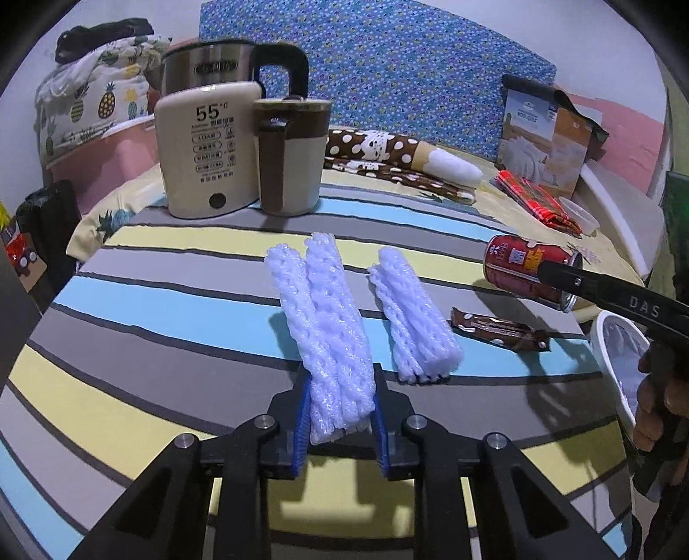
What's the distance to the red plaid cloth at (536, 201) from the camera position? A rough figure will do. 72 centimetres
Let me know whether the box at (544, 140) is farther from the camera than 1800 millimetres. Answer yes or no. no
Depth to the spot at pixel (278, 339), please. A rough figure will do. 17 centimetres
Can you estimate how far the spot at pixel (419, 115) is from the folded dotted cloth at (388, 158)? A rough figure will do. 76 centimetres
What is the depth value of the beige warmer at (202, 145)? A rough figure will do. 23 centimetres
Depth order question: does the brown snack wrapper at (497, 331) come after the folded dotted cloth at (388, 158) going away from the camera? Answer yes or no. no
